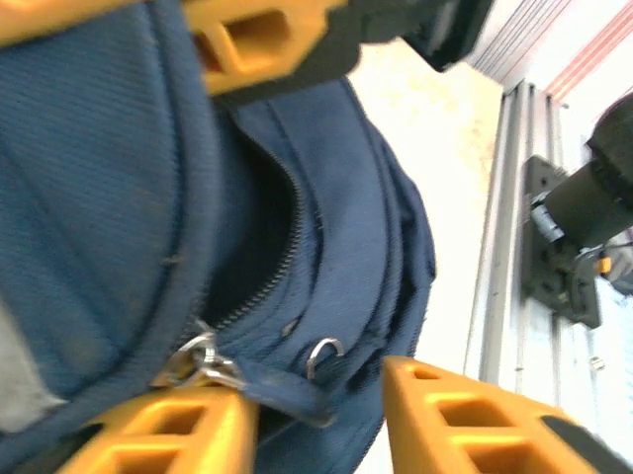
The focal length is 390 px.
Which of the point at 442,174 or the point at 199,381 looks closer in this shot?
the point at 199,381

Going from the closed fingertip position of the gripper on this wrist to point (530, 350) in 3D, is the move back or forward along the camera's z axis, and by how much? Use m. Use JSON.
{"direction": "forward", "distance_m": 0.179}

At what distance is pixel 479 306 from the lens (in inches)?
10.91

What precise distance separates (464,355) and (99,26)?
257mm

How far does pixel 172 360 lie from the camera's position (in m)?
0.07

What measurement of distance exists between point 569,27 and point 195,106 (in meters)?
0.64

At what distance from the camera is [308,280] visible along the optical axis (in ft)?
0.33

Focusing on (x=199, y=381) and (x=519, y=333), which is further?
(x=519, y=333)

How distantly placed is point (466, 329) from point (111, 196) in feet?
0.83

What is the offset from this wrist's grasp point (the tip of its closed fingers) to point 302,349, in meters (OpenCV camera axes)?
(-0.003, -0.005, 0.004)

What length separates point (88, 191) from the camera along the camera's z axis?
0.197 feet

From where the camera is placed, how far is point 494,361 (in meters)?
0.26

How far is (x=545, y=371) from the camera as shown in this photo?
0.27 metres

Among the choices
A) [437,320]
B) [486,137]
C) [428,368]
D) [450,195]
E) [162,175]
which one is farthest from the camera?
[486,137]

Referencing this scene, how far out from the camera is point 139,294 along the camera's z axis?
6.6cm

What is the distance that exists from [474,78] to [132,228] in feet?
1.80

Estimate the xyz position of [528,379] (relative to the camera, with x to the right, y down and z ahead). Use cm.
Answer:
(14.6, 9.8, 25.7)

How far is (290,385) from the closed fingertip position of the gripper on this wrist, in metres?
0.009

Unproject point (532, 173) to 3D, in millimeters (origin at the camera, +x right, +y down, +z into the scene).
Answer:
(228, -64, 397)

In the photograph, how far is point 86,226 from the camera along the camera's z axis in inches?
2.45

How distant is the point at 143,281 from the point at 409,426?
0.176 feet

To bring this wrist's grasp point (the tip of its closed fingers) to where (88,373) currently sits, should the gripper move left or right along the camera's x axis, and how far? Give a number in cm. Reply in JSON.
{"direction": "left", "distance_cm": 4.2}

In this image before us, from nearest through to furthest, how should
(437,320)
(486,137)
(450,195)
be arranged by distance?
(437,320) → (450,195) → (486,137)

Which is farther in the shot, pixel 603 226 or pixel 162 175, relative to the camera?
pixel 603 226

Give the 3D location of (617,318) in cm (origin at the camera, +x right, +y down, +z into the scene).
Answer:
(26.3, 7.2, 32.8)

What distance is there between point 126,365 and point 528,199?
1.277 feet

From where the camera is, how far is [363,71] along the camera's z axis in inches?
16.02
